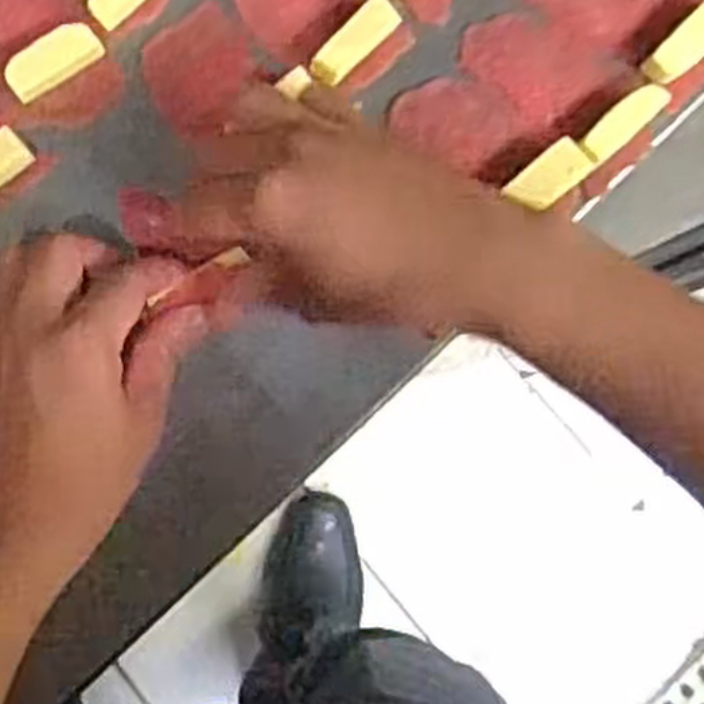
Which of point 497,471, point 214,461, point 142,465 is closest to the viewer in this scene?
point 142,465

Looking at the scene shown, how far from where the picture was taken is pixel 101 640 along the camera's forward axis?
0.49 m

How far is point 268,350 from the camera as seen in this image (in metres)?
0.50

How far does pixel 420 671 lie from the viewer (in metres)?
0.70

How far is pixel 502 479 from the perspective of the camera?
1432 mm

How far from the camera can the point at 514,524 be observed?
4.726 feet

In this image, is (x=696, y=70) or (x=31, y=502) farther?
(x=696, y=70)

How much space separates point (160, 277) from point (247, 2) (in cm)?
15.1

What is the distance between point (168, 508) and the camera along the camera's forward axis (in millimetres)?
497

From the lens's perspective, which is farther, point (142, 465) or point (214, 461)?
point (214, 461)

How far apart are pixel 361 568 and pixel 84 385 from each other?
99.9 cm

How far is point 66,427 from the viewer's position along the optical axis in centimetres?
41.0

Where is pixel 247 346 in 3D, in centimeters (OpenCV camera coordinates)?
(-4.9, -0.3, 49.6)

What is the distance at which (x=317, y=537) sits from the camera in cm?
136.4

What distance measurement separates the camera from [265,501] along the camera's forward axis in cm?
49.9

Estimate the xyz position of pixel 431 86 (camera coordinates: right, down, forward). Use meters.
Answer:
(0.039, -0.128, 0.514)

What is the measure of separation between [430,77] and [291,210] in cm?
16.3

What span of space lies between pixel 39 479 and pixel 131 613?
11.1cm

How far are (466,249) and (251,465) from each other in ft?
0.55

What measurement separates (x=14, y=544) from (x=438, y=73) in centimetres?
29.2

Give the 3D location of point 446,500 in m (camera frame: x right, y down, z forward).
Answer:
(0.113, 0.181, 1.419)

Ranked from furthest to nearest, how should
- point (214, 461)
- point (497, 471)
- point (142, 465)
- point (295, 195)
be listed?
point (497, 471) > point (214, 461) > point (142, 465) > point (295, 195)

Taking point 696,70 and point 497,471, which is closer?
point 696,70
